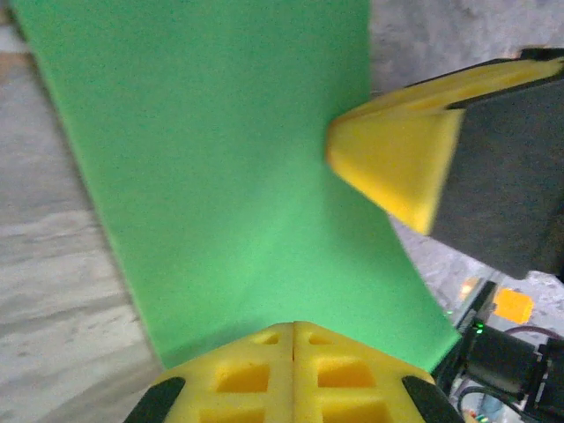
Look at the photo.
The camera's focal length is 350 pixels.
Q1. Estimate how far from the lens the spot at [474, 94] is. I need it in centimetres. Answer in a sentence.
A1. The depth of the spot at [474, 94] is 9.4cm.

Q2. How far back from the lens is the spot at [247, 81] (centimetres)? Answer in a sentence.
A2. Seen from the camera, the spot at [247, 81] lies at a depth of 8.4cm.

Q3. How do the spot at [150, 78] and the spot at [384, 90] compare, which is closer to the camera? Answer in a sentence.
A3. Comparing the spot at [150, 78] with the spot at [384, 90], the nearer to the camera is the spot at [150, 78].

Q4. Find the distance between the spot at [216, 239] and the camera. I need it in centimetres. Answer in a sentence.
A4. The spot at [216, 239] sits 8.9cm from the camera.

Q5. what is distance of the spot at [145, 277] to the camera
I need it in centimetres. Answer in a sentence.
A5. In camera coordinates, the spot at [145, 277] has a depth of 7.8cm.

